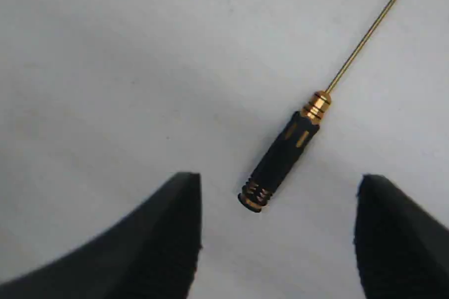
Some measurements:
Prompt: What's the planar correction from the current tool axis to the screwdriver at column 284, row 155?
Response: right 0.6 cm, down 5.8 cm

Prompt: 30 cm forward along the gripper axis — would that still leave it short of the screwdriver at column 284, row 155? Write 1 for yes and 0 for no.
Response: 0

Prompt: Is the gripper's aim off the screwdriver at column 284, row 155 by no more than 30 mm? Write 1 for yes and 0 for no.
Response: 0

